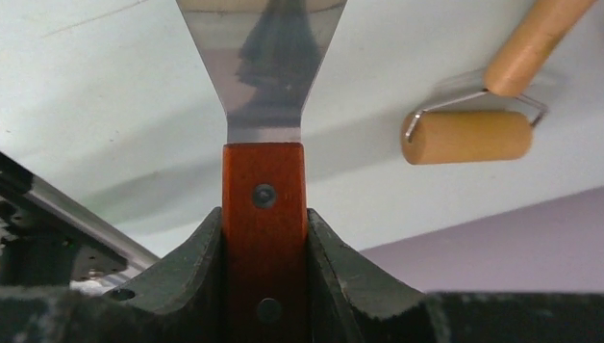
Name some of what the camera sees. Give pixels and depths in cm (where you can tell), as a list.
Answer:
- wooden rolling pin [468,137]: 32.4 cm
- metal spatula [261,19]

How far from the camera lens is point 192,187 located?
1.200ft

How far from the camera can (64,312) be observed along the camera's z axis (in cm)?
3.2

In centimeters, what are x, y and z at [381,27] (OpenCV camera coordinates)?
(4.9, -9.0, 26.0)

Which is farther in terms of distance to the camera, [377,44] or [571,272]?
[571,272]

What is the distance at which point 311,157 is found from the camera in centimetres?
36.3

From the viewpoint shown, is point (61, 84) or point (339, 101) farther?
point (339, 101)

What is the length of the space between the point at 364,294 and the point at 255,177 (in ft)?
0.165

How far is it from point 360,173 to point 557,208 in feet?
1.078

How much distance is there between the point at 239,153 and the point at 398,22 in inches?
7.34

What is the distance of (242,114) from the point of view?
0.404 feet

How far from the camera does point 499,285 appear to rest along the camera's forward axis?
0.540 metres

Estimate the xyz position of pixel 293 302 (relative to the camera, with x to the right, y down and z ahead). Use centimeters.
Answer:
(-0.2, 3.3, 10.7)

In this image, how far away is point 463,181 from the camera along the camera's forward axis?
0.449 m

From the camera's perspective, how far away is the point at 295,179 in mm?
115

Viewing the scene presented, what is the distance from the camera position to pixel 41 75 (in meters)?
0.236

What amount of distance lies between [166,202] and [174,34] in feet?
0.623

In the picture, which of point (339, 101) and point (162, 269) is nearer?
point (162, 269)
